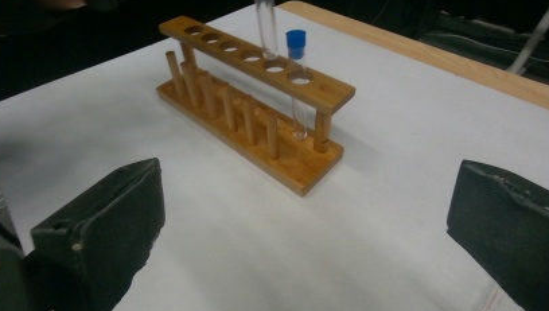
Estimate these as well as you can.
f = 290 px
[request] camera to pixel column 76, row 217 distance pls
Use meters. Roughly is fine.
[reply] About 0.06 meters from the camera.
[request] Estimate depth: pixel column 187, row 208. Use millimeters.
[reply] Depth: 267 millimeters.
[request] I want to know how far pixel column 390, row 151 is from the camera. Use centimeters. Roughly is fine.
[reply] Estimated at 31 centimeters.
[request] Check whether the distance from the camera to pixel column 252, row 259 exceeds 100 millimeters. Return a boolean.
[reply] True
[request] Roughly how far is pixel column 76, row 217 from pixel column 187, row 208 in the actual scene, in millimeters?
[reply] About 217 millimeters, straight-line.
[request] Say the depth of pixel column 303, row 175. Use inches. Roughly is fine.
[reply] That's 11 inches.
